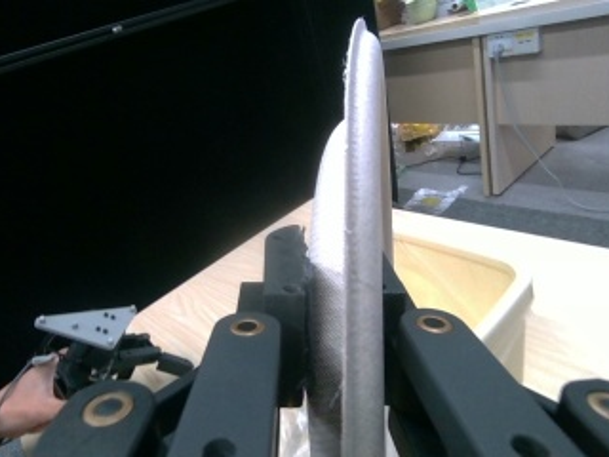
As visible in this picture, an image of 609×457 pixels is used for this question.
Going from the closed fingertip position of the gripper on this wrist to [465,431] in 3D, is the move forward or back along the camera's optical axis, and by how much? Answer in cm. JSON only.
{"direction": "back", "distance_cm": 6.2}

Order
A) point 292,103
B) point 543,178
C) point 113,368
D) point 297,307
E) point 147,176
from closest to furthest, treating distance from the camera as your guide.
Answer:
point 297,307 < point 113,368 < point 147,176 < point 292,103 < point 543,178

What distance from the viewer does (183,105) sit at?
1286 mm

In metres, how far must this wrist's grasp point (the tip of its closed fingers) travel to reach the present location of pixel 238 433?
0.068

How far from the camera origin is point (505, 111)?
5.392 feet

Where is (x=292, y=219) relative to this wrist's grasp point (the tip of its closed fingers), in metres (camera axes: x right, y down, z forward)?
(-0.025, -0.022, 0.638)

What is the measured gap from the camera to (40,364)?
0.397 m

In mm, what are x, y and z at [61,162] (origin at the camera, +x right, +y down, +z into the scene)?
(-670, -181, 1094)

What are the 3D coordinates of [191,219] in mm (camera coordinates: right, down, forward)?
(-383, -29, 1374)

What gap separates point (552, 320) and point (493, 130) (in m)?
1.482

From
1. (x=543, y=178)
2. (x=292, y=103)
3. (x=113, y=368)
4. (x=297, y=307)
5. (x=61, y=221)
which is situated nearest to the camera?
(x=297, y=307)

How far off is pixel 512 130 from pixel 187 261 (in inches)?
56.75

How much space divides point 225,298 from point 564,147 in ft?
6.762

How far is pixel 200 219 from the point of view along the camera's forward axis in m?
1.398

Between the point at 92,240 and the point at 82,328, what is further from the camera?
the point at 92,240

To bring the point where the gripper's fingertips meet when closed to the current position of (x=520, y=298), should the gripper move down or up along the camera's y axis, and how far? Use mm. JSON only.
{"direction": "down", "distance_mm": 36}

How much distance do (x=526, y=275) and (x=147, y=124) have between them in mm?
1186

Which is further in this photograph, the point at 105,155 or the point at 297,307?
the point at 105,155

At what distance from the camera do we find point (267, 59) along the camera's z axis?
1457 mm

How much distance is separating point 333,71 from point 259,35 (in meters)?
0.358

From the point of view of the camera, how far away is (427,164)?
2319mm

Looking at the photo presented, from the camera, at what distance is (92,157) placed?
3.739 feet

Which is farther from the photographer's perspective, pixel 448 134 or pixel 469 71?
pixel 448 134

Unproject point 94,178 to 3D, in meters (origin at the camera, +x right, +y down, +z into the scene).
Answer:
(-0.608, -0.146, 1.155)

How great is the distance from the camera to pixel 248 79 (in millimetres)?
1420

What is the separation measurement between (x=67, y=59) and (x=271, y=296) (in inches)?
49.52

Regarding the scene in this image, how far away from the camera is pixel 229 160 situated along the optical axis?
1425 mm
